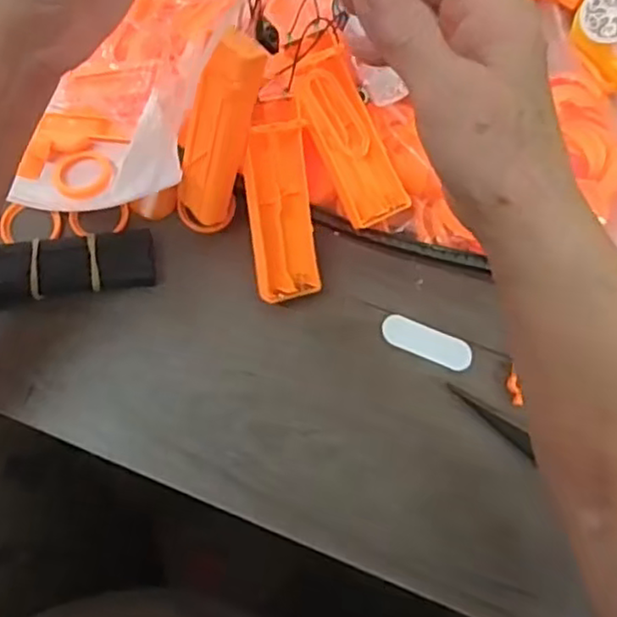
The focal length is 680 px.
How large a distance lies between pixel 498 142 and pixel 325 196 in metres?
0.181

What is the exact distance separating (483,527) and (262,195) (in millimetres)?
205

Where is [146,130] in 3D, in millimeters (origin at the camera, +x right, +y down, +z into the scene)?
(-93, -102, 368)

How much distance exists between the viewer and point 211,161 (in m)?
0.343

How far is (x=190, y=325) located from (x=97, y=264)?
64 mm

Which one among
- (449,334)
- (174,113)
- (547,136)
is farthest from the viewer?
(449,334)

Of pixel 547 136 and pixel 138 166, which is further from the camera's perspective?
pixel 138 166

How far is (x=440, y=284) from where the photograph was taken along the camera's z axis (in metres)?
0.415

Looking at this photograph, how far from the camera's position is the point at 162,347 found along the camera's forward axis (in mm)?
391

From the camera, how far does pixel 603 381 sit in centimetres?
25.8

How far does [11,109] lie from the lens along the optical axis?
0.232 meters

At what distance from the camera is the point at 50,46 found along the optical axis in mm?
218

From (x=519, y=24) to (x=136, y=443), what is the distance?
281 mm

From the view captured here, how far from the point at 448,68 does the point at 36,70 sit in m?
0.145

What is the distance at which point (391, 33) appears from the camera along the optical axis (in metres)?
0.227

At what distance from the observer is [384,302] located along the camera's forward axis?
16.10 inches

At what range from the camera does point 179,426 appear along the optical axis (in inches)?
15.02

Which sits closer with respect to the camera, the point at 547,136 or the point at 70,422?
the point at 547,136

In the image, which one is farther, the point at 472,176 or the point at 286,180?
the point at 286,180

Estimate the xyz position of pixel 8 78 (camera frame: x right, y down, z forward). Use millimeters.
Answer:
(-107, -81, 220)

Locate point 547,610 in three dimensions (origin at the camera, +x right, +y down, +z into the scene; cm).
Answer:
(11.3, 14.2, 37.5)

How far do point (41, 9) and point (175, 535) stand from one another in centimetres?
39.6

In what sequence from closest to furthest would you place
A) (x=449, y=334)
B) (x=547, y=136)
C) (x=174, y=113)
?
(x=547, y=136), (x=174, y=113), (x=449, y=334)
